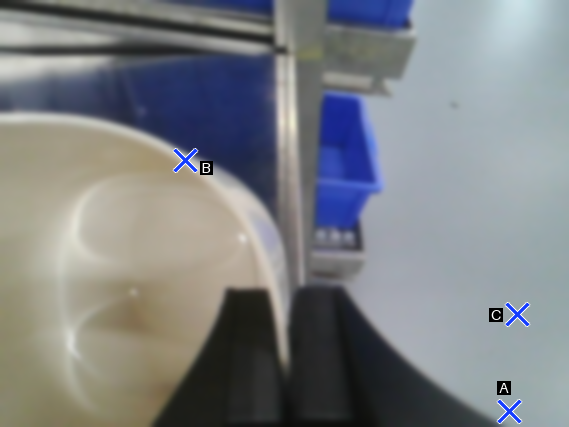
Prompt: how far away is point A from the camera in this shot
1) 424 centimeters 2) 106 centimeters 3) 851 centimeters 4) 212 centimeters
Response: 2

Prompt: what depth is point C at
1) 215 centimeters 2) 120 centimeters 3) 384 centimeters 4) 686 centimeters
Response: 2

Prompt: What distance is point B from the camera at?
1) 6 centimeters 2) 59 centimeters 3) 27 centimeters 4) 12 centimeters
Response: 4

